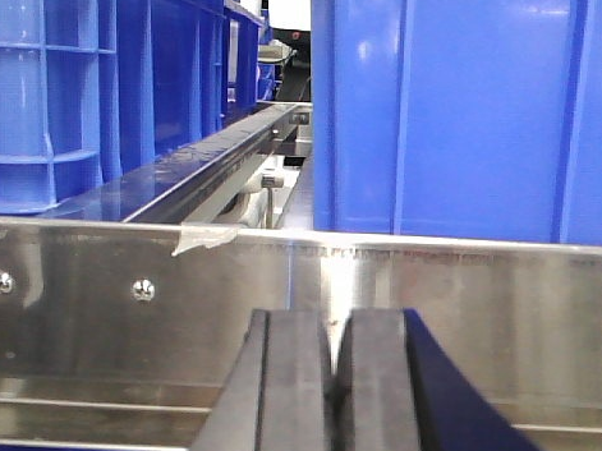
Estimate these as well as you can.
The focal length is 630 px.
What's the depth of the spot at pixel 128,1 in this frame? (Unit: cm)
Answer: About 38.5 centimeters
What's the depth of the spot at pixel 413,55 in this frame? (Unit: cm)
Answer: About 24.5 centimeters
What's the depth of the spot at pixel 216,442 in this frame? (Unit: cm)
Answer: About 8.3 centimeters
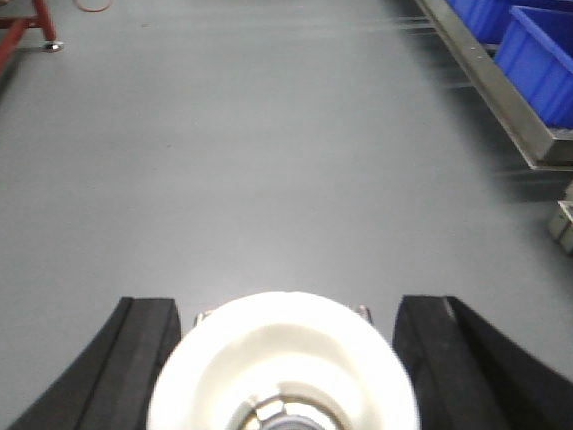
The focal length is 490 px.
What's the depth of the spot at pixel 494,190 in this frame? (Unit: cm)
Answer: About 162.2 centimeters
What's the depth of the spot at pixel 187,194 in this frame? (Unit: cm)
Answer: About 150.1 centimeters
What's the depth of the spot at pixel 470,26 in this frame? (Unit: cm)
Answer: About 221.4 centimeters
